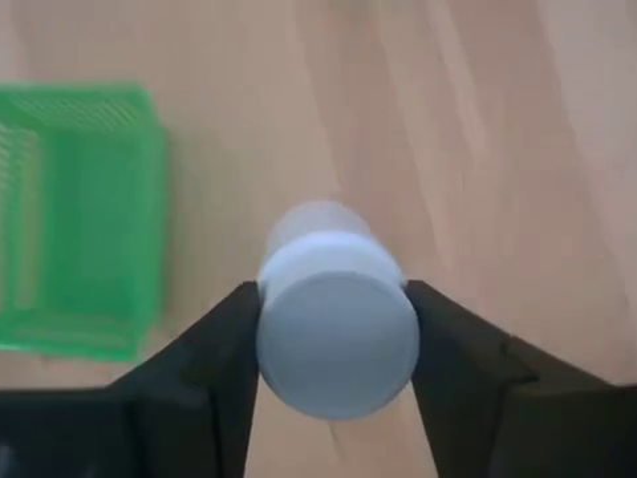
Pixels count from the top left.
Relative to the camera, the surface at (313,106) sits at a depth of 0.277 metres.
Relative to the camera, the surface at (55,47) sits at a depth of 0.288 metres.
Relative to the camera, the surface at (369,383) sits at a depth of 0.089 metres.
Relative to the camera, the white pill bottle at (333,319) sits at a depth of 0.087 metres.
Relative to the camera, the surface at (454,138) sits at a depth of 0.272 metres.
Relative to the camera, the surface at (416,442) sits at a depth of 0.275 metres.
